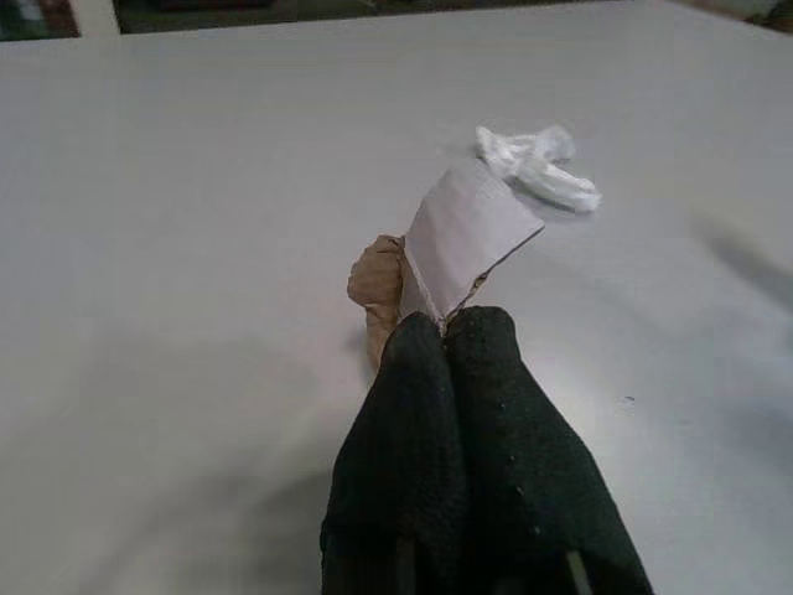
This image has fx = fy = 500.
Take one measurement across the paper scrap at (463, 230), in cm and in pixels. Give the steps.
True size: about 3.7 cm
Opposite edges: (400, 295), (508, 186)
Apparent size = sqrt((508 - 400)^2 + (295 - 186)^2) = 153 px
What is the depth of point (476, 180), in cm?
11.4
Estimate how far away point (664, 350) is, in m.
0.243
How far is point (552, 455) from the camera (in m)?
0.062
